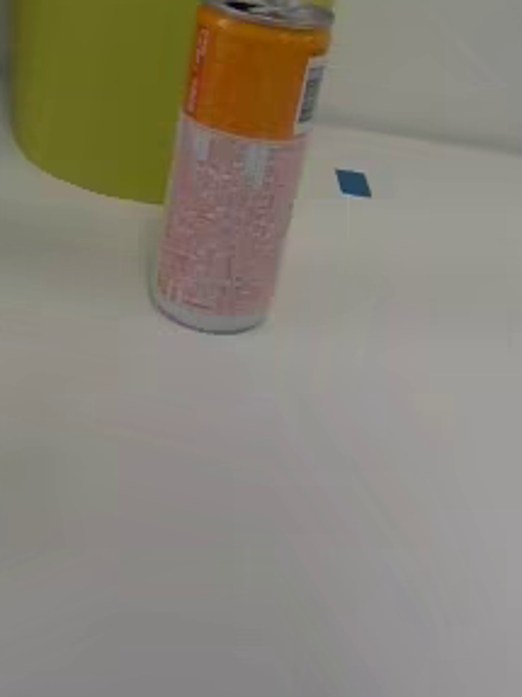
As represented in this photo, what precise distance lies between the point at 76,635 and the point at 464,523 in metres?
0.137

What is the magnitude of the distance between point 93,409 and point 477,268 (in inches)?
9.66

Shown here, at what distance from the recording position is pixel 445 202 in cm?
57.4

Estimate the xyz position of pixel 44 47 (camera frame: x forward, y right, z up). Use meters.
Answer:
(0.463, -0.109, 0.151)

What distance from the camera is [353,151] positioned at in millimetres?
618

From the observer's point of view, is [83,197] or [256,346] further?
[83,197]

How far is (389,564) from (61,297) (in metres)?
0.177

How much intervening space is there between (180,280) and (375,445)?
10.2 centimetres

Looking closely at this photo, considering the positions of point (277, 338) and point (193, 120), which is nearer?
point (193, 120)

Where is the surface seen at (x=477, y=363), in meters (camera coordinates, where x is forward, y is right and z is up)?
(0.422, 0.094, -0.005)

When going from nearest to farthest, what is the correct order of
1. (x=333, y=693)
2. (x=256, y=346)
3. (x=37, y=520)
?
(x=333, y=693)
(x=37, y=520)
(x=256, y=346)

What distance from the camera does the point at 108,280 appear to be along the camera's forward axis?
0.416 metres

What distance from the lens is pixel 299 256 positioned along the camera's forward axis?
1.559 feet

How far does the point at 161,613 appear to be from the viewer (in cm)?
27.2

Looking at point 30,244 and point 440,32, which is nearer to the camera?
point 30,244

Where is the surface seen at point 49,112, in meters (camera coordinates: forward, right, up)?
(0.479, -0.109, 0.122)

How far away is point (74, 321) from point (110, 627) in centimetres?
15.1

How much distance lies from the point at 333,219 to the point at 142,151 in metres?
0.115

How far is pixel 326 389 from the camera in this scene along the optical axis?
1.246ft

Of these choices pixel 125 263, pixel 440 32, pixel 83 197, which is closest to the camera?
pixel 125 263

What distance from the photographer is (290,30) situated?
0.327 m

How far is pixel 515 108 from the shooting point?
2.174 feet

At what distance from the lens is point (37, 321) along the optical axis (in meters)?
0.378
